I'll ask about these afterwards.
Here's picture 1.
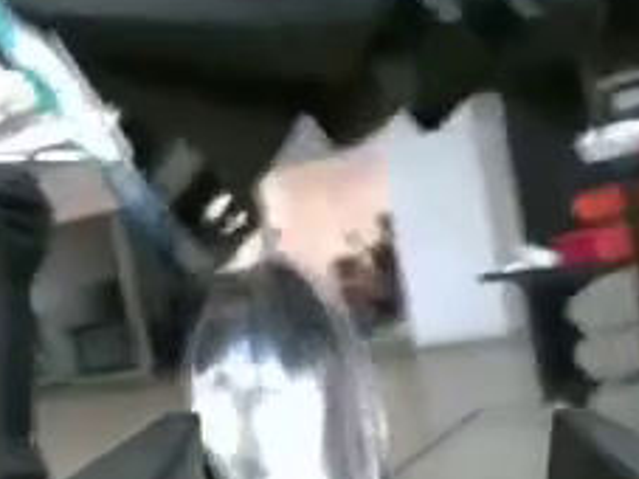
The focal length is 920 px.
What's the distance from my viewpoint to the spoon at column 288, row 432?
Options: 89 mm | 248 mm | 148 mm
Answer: 148 mm
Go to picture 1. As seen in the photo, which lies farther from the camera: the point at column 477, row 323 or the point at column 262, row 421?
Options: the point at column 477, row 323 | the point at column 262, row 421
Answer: the point at column 477, row 323
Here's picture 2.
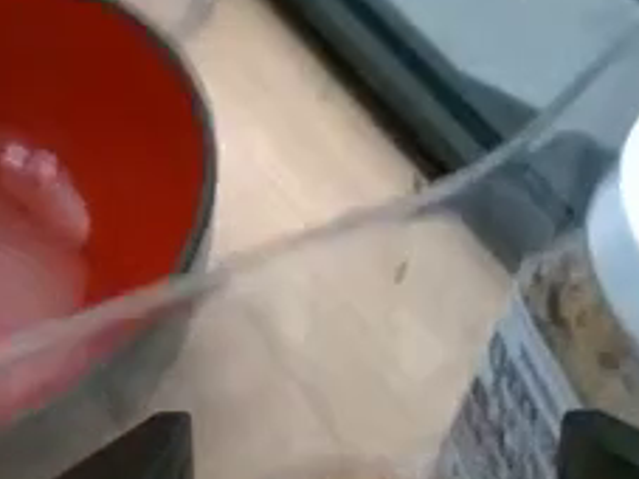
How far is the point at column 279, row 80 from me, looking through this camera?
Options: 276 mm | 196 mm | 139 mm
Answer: 276 mm
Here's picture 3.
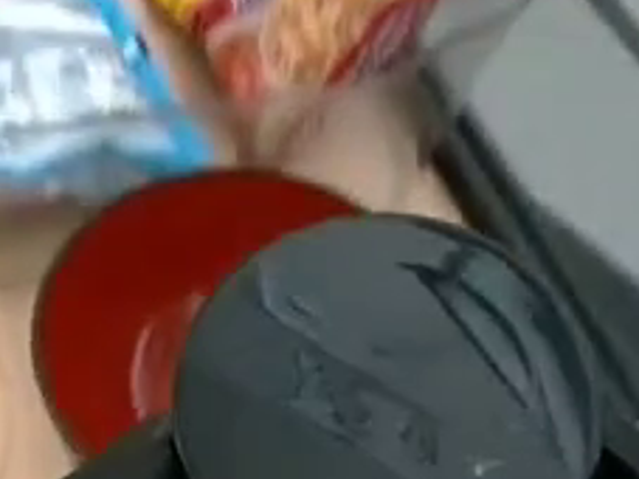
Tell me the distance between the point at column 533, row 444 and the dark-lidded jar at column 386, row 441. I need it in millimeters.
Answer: 14 mm
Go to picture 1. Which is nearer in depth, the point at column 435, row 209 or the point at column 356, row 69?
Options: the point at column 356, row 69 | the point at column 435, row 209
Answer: the point at column 356, row 69
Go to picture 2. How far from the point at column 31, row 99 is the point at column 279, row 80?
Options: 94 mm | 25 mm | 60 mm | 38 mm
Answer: 94 mm
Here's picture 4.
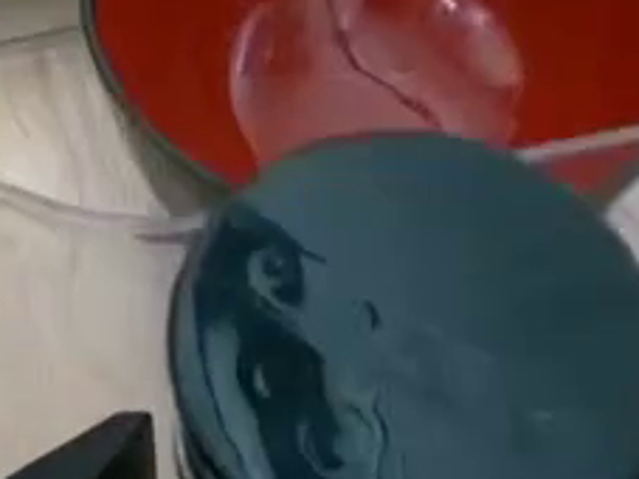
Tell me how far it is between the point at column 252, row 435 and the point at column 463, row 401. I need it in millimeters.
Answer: 18 mm
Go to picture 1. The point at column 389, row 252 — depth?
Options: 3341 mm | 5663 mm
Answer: 5663 mm
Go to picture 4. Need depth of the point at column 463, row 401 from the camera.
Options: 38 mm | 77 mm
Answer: 77 mm
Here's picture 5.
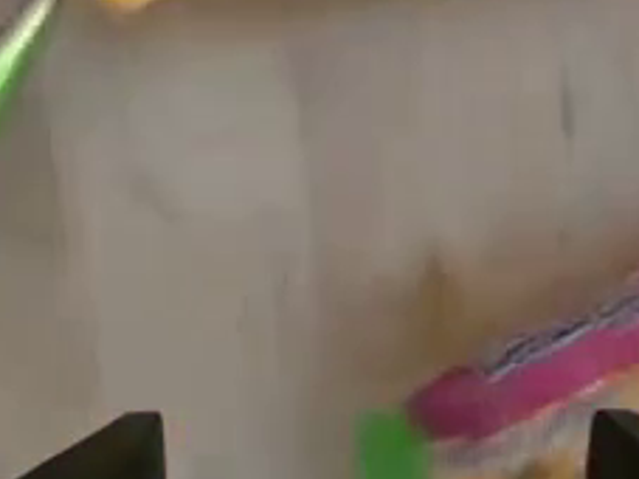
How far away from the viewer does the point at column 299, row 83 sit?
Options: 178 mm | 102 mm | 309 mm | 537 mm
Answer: 178 mm
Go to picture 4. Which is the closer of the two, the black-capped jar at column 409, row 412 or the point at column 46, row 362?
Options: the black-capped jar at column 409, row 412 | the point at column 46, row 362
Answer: the black-capped jar at column 409, row 412
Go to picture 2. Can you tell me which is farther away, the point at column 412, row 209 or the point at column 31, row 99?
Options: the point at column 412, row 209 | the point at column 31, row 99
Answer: the point at column 412, row 209
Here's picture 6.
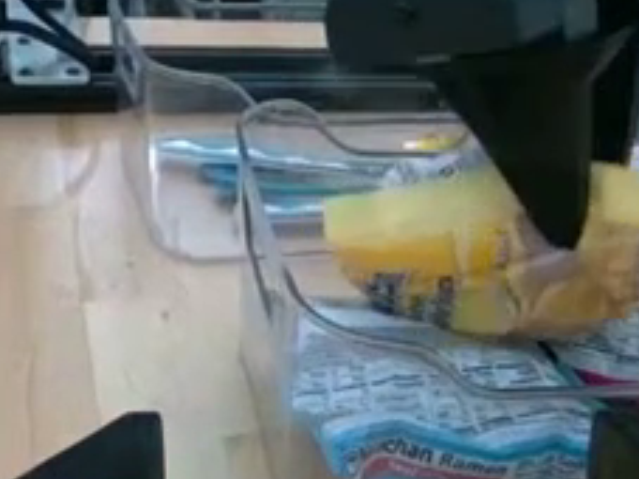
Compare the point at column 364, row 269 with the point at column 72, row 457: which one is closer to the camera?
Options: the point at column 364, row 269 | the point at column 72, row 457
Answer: the point at column 72, row 457
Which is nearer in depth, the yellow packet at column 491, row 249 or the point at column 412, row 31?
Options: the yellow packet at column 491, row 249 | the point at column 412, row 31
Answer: the point at column 412, row 31
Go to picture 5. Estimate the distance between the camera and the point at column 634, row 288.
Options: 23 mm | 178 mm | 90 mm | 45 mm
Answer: 178 mm
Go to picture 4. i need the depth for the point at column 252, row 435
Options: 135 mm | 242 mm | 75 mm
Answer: 75 mm
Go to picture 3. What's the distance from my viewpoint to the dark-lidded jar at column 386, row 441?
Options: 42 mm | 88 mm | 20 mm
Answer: 88 mm
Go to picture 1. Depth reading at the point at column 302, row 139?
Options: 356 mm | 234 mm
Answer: 234 mm
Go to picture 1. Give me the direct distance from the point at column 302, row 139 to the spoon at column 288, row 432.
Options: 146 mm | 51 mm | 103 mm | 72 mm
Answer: 103 mm
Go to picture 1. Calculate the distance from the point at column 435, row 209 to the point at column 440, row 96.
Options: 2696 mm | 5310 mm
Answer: 5310 mm
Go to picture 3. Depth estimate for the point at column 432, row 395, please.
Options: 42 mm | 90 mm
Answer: 90 mm
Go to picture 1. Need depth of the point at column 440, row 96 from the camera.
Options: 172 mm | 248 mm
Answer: 248 mm
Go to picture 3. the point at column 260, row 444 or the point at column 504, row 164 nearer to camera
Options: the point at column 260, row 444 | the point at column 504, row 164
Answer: the point at column 260, row 444
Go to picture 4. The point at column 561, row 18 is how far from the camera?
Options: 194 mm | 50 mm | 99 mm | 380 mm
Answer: 194 mm
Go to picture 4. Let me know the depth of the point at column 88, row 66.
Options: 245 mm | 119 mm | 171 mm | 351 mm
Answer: 245 mm
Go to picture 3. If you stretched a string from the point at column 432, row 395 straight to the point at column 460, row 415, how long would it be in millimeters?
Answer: 3 mm
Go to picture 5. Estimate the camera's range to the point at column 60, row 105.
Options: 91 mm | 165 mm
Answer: 165 mm
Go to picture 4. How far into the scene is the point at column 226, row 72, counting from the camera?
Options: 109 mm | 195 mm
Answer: 195 mm
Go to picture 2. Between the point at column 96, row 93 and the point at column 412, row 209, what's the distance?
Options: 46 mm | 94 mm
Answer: 94 mm
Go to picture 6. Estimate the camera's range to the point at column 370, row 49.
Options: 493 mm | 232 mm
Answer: 232 mm
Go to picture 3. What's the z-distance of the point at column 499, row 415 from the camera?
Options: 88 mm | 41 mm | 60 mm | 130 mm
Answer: 88 mm
